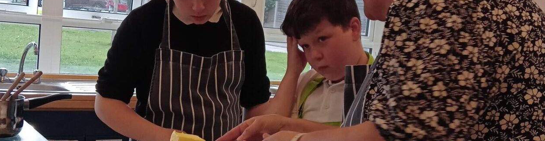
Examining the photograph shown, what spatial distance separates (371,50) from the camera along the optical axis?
4.12 metres

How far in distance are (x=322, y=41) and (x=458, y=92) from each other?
844mm

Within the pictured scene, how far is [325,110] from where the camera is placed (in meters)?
1.55

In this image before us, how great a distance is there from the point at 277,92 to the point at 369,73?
0.66 m

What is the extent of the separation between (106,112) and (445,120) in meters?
0.98

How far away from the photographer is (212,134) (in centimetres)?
157

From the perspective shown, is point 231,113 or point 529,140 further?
point 231,113

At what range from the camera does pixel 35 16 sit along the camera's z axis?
3057mm

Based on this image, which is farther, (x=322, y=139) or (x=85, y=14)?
(x=85, y=14)

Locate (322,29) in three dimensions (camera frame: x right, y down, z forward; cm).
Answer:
(13, -11, 150)

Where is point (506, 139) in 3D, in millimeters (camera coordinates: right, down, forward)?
(304, 89, 768)

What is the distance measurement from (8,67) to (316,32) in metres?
2.17

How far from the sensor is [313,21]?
1.49 meters

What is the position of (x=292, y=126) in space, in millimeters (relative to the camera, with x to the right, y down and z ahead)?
(48, 132, 1377)

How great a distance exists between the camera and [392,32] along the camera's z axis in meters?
0.73

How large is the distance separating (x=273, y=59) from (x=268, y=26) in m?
0.25

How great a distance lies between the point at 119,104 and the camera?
1452 millimetres

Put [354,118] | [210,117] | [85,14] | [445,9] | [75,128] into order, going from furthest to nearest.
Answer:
1. [85,14]
2. [75,128]
3. [210,117]
4. [354,118]
5. [445,9]

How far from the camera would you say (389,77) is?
0.71m

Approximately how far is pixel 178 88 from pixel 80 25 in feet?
6.10

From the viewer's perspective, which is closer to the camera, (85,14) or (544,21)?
(544,21)

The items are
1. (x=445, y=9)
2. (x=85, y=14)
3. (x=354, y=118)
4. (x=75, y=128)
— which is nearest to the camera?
(x=445, y=9)

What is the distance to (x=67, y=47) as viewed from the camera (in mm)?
3179
